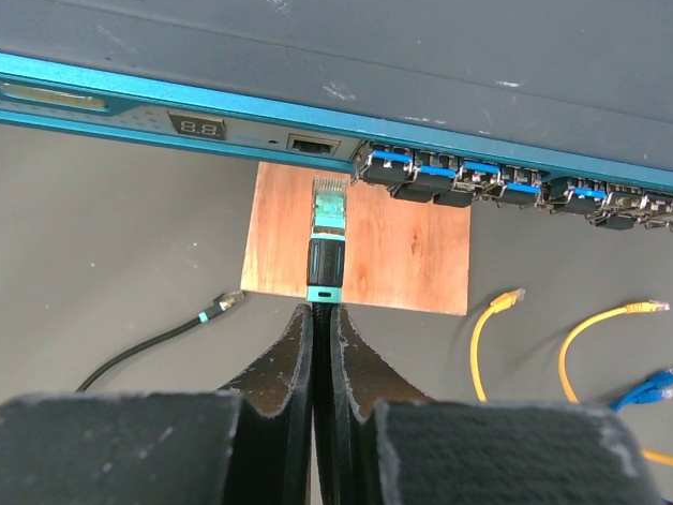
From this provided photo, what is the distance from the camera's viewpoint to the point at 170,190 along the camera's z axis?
0.405m

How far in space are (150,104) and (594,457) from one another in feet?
0.380

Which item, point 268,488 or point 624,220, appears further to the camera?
point 624,220

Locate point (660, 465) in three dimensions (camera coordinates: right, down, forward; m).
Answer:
(0.333, 0.219, 0.427)

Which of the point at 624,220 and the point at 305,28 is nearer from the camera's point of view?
the point at 305,28

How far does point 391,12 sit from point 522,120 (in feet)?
0.160

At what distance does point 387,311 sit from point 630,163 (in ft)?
0.981

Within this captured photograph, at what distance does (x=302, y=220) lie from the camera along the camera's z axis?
16.07 inches

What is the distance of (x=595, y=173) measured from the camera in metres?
0.126

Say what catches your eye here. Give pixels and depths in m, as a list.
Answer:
- plug (330,213): 0.137 m
- switch port (312,144): 0.137 m

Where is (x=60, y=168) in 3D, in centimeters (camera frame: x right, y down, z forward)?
(-26.1, -7.9, 39.3)

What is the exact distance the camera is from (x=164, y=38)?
0.106 m

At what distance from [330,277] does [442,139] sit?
5.3 cm

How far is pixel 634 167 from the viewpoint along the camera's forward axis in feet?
0.422

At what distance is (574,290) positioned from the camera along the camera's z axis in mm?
450

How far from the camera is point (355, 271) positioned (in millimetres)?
407

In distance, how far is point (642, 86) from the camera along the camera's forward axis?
133 millimetres

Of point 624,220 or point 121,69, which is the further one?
point 624,220
